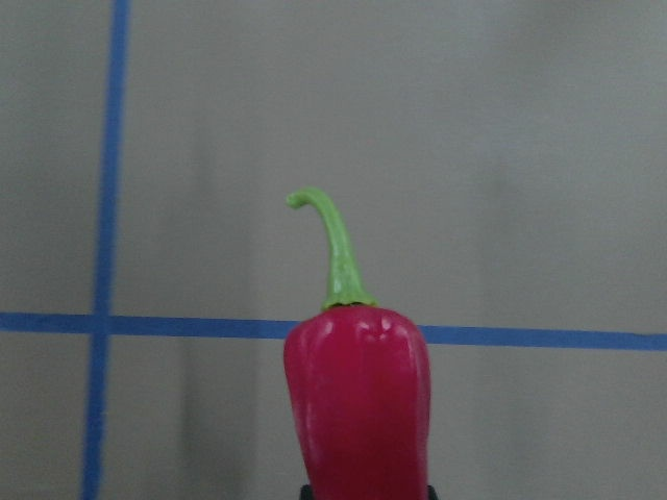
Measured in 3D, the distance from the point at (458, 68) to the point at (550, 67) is 6.1 centimetres.
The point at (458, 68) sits 30.1 centimetres from the camera.
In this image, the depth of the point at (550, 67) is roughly 30.7 centimetres.
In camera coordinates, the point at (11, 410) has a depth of 24.6 centimetres.
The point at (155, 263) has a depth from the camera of 26.5 centimetres.
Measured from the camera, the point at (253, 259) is 26.9 centimetres away.
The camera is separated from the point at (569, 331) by 27.7 centimetres.
